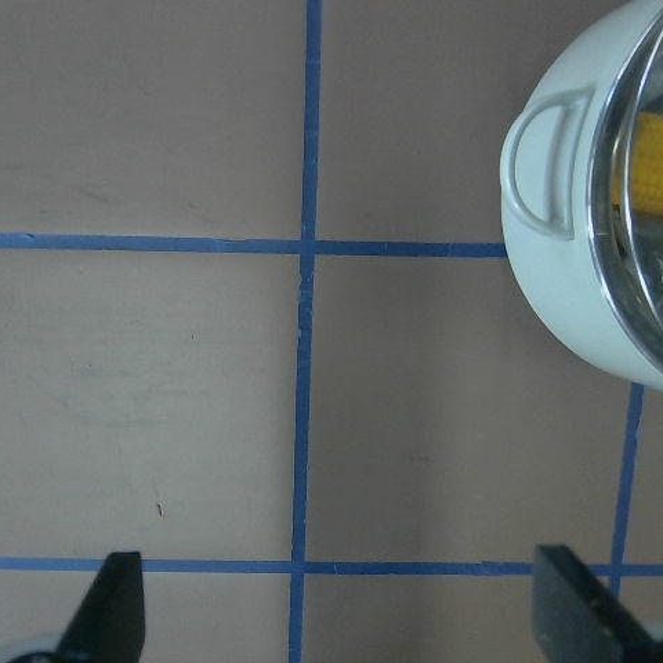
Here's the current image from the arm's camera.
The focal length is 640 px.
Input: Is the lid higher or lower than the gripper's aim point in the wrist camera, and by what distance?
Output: The vertical component of the lid's offset from the gripper axis, in the wrist image, is 114 mm up.
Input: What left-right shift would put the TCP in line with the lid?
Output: I need to move sideways to line up with the lid, and the move is 194 mm to the right.
